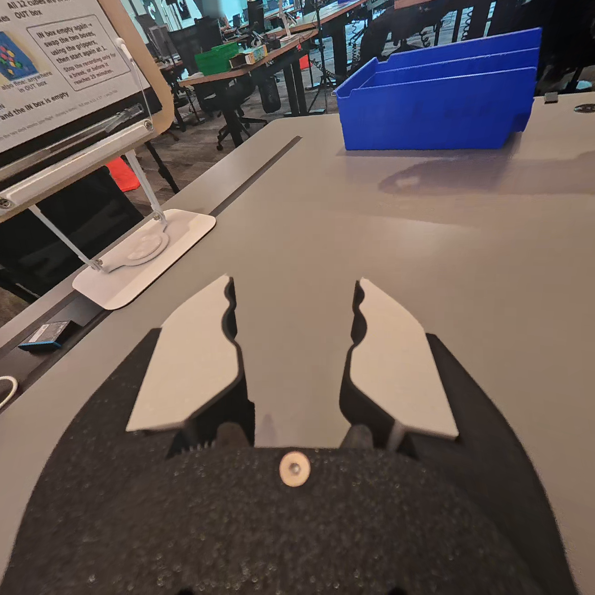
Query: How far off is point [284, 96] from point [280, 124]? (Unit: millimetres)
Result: It's about 4056 millimetres.
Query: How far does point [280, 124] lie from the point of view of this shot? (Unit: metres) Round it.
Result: Looks like 0.72 metres.
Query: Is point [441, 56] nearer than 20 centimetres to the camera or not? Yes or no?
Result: No.
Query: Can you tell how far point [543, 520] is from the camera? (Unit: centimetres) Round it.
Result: That's 5 centimetres.
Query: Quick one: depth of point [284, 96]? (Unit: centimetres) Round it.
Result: Looks like 384 centimetres.
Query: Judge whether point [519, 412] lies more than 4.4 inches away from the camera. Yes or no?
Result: Yes.
